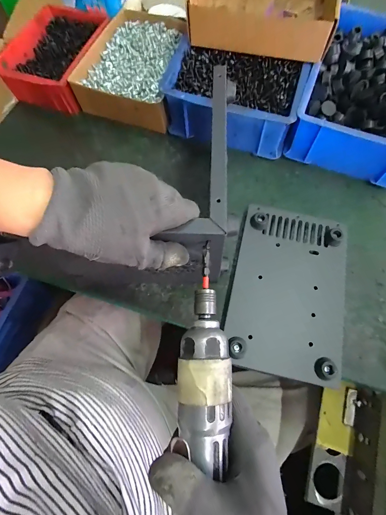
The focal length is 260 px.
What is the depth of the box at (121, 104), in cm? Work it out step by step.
Endpoints: (140, 11), (117, 122)
Real span ≈ 19.9 cm
Span in pixels = √((140 − 117)² + (122 − 11)²) = 113 px
Depth = focal length × real span ÷ span in pixels = 260 × 19.9 ÷ 113 = 45.8 cm
